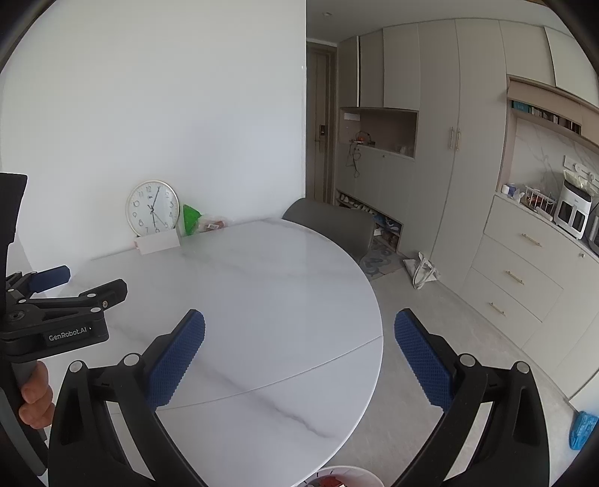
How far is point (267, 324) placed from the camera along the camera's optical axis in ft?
1.894

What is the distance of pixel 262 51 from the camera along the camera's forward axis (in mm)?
727

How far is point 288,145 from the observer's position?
102.3 cm

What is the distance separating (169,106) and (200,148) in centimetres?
23.9

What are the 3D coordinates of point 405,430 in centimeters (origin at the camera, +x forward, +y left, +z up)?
(81.3, -54.6, -93.9)

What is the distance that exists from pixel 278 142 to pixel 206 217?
48.5 cm

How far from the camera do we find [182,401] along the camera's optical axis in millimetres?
366

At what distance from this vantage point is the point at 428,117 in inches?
57.03

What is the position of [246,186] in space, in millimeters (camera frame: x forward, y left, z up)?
(1034, 244, 284)

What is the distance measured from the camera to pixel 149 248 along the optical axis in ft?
2.788

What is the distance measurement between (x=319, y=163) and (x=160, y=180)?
2435 millimetres

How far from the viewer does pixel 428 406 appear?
907mm

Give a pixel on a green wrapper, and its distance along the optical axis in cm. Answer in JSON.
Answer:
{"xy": [191, 218], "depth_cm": 93.7}

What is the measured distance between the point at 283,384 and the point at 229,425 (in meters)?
0.149

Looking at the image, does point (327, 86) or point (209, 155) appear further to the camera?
point (327, 86)

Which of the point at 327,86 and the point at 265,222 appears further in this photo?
the point at 327,86

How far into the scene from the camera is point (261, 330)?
0.557 m

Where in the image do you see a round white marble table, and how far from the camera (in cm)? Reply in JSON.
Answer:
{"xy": [262, 300], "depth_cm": 65.7}

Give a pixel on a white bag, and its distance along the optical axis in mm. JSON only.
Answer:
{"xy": [423, 275], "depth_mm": 1801}

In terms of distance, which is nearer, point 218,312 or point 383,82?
point 218,312
